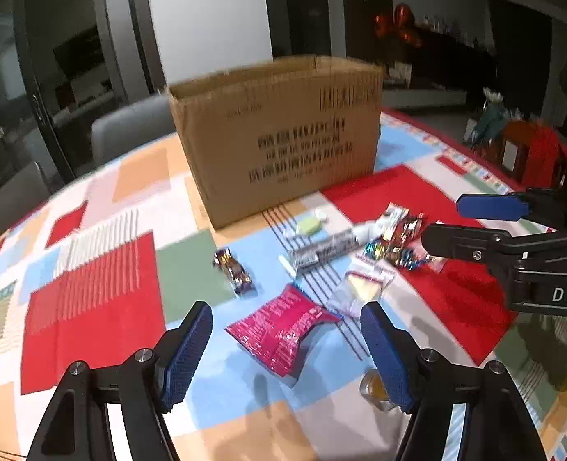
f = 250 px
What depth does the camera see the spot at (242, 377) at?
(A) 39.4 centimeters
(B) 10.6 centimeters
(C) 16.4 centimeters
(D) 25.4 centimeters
(C)
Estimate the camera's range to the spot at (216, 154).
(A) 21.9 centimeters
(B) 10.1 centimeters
(A)
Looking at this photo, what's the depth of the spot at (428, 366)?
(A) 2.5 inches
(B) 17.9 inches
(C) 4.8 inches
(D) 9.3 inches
(A)
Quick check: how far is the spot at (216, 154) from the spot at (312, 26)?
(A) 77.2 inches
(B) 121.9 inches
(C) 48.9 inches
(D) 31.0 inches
(B)
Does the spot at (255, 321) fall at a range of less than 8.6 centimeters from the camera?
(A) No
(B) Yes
(A)
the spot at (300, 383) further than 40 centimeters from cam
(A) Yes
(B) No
(B)
